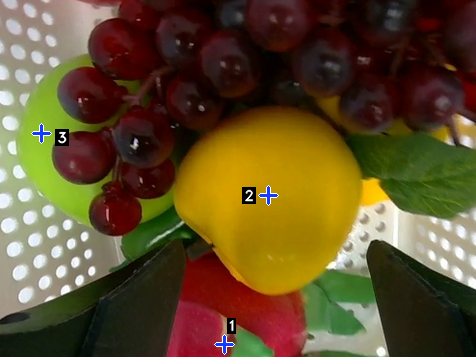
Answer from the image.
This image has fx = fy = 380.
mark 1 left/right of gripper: Left.
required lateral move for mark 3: Left.
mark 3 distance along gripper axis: 37mm.
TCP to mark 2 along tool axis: 8mm.
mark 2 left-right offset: 4mm to the left.
